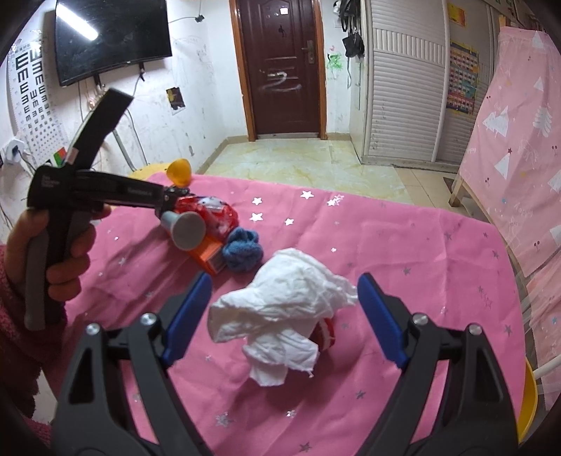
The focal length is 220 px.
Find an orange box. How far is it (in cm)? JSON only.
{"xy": [209, 257], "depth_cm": 17.4}
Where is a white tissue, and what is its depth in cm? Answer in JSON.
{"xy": [293, 292], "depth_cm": 11.0}
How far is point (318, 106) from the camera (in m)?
2.10
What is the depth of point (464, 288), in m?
0.14
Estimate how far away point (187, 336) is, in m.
0.07
